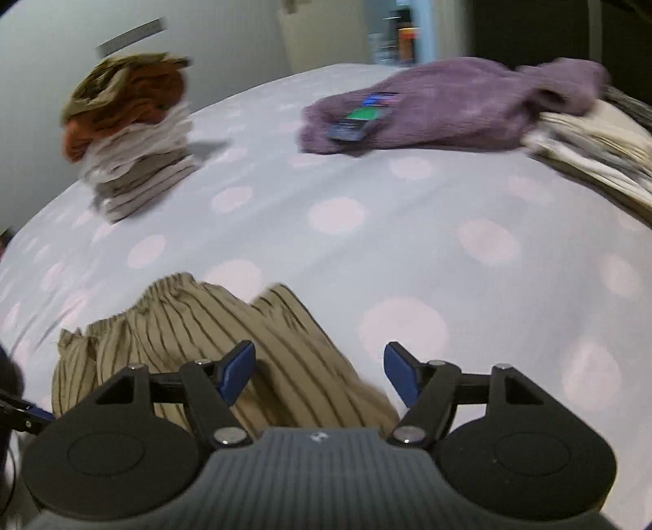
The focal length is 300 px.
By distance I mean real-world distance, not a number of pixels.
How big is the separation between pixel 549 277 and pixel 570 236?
9.7 cm

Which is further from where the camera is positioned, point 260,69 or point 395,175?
point 260,69

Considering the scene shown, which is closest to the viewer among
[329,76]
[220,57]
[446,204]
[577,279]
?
[577,279]

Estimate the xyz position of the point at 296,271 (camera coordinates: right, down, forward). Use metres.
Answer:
(-0.031, 0.002, 0.341)

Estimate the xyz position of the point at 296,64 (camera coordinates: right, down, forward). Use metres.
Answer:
(-0.192, -1.433, 1.759)

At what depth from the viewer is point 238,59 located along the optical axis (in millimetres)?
1581

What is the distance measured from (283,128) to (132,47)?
4.911 ft

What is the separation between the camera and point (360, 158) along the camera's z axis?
19.80 inches

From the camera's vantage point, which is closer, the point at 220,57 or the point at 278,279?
the point at 278,279

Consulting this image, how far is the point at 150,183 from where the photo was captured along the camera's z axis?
495 mm

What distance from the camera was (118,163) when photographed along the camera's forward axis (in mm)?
416

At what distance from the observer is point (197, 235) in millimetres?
433

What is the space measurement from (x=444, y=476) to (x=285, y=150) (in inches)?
24.28

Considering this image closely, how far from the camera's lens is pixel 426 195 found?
0.398m

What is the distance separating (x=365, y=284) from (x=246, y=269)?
5.74 inches

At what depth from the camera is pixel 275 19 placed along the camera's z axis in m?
1.519

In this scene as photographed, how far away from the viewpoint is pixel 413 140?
486 millimetres

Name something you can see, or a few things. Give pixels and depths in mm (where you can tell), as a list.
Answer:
- shorts (212,338)
- purple garment (448,106): 459 mm
